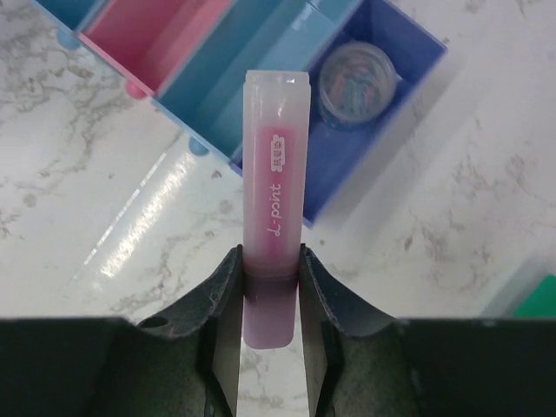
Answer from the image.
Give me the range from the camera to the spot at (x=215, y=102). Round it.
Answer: I'd estimate 0.32 m.
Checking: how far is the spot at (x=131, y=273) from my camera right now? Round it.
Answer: It's roughly 0.33 m from the lens.
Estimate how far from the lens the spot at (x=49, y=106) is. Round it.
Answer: Somewhere near 0.33 m.
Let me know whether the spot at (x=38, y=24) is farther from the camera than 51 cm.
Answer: nope
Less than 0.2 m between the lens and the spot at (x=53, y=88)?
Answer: nope
